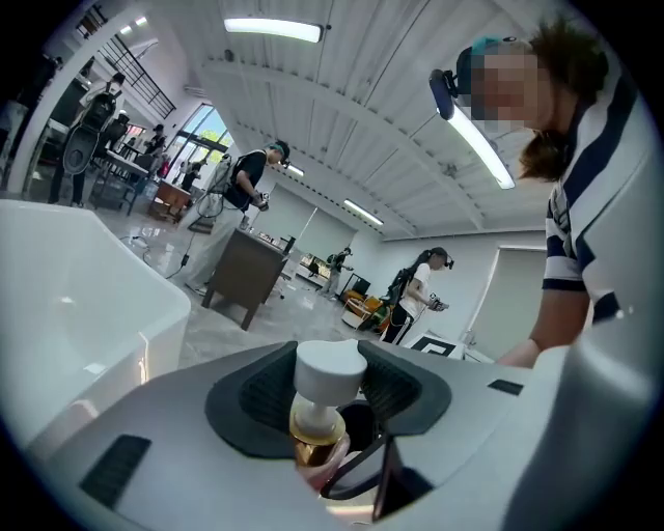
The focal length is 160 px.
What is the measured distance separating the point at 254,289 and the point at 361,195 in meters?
3.326

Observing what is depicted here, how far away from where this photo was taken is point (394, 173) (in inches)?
97.60

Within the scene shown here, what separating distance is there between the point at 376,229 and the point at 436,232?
1.983 metres

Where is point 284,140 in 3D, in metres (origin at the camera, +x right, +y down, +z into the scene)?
(-0.987, -2.878, 2.949)

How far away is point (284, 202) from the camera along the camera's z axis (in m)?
4.485

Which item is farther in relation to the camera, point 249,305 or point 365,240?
point 365,240

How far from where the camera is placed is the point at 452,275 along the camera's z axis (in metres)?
2.515

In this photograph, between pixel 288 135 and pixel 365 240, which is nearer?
pixel 288 135

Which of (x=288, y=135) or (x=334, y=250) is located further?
(x=334, y=250)

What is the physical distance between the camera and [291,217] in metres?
4.549

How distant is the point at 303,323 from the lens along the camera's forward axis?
2027mm

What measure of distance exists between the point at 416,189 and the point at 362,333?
2.947 meters

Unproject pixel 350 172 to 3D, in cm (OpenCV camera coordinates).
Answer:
(48.8, -207.2, 314.6)

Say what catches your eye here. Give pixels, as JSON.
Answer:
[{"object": "white pump cap", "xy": [330, 365]}]

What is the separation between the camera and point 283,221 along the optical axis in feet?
14.899

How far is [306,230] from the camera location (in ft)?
15.086

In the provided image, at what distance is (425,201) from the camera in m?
2.674

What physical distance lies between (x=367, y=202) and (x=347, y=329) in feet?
9.492
